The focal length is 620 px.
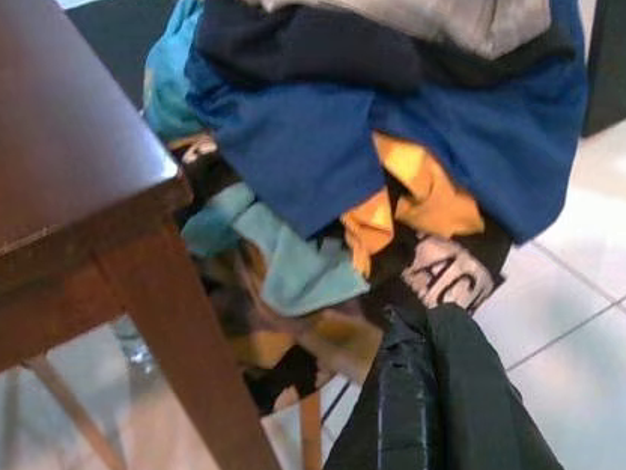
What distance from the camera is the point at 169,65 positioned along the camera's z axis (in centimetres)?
63.5

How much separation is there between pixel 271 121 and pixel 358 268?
139 mm

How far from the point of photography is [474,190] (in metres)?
0.502

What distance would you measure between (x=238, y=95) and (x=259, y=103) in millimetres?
31

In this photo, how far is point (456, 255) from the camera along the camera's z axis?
53.3 cm

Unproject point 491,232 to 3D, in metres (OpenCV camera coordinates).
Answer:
(0.158, -0.002, 0.538)

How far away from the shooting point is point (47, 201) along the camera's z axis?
31.5cm

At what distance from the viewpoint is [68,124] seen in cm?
38.3

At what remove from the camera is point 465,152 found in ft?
1.629

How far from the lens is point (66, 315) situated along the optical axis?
0.328m

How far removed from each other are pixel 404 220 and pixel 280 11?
19.5cm

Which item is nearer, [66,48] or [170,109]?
[66,48]

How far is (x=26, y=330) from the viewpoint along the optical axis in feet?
1.053

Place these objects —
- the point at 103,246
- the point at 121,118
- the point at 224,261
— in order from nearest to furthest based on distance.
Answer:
the point at 103,246 < the point at 121,118 < the point at 224,261

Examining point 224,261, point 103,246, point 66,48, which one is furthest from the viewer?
point 224,261

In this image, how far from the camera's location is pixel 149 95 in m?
0.653

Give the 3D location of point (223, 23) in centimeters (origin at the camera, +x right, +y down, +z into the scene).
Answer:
(-7.3, -17.5, 53.3)

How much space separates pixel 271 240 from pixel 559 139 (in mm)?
268

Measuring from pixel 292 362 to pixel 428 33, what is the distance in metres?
0.302

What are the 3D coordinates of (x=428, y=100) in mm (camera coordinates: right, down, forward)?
(93, -107, 496)

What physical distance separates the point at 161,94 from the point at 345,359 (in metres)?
0.319

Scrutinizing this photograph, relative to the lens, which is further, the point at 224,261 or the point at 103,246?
the point at 224,261

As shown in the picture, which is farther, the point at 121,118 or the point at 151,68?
the point at 151,68
